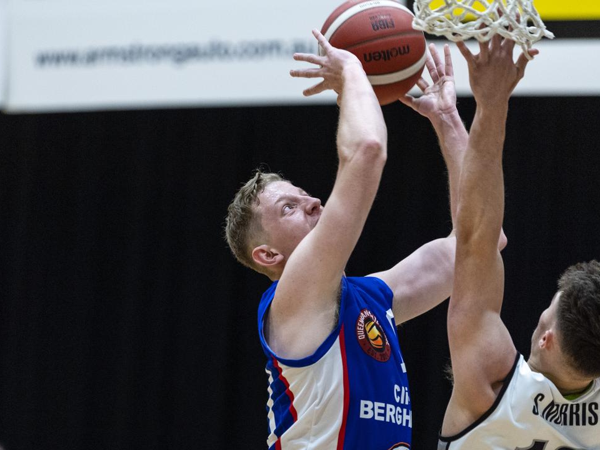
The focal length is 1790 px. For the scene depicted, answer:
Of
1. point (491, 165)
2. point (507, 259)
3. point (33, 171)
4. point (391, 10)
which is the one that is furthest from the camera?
point (33, 171)

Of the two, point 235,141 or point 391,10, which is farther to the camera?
point 235,141

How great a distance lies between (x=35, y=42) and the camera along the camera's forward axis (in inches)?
468

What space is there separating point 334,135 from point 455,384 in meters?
7.59

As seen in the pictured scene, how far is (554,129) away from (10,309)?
440 centimetres

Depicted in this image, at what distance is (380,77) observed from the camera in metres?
5.77

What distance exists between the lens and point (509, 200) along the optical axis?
439 inches

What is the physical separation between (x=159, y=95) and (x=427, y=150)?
5.92ft

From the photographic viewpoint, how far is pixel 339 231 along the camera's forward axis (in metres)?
4.68

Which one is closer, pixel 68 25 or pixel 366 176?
pixel 366 176

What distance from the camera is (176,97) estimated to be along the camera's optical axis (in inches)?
450

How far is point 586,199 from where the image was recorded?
36.5 feet

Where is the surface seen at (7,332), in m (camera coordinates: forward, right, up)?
(13.21, -2.16, -0.79)

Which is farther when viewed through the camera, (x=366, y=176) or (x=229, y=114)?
(x=229, y=114)

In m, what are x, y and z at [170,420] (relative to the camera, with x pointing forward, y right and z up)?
(12.50, -0.90, -1.37)

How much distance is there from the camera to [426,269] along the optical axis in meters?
6.06

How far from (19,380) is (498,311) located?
29.0 ft

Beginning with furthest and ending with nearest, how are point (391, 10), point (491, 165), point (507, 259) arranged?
point (507, 259)
point (391, 10)
point (491, 165)

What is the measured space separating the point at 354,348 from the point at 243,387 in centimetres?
725

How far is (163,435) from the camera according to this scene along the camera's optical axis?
41.0 feet

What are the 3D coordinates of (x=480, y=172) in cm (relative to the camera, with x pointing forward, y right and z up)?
(444, 45, 13)

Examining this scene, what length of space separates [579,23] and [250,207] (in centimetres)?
489

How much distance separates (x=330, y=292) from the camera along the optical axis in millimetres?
4886
